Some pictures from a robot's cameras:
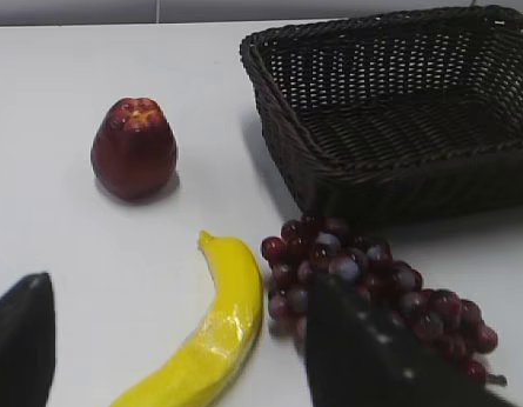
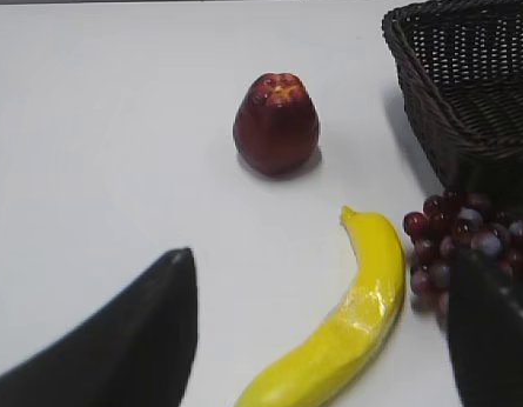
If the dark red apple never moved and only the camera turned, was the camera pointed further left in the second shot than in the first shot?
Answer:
yes
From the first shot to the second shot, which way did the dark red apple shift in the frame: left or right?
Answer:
right
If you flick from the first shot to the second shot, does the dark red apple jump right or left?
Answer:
right
